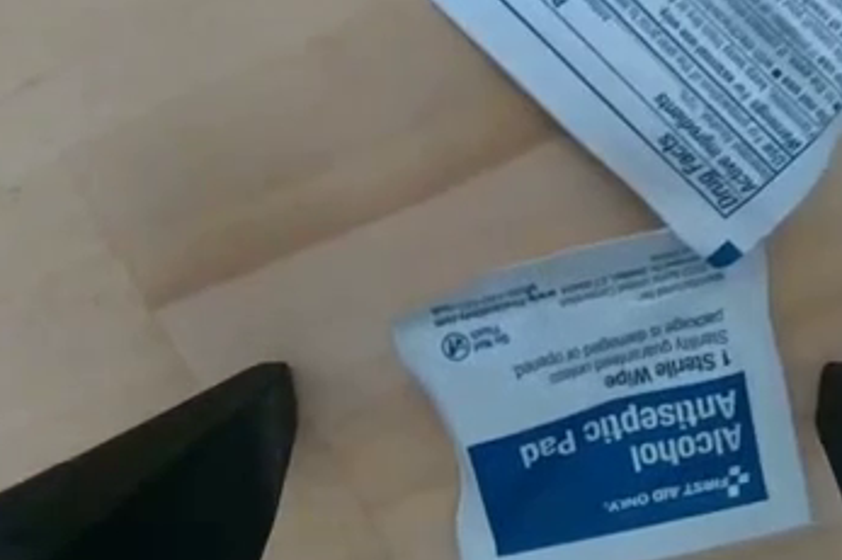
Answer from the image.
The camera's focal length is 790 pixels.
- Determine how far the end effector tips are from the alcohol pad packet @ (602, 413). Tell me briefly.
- Around 0.8 centimeters to the alcohol pad packet @ (602, 413).
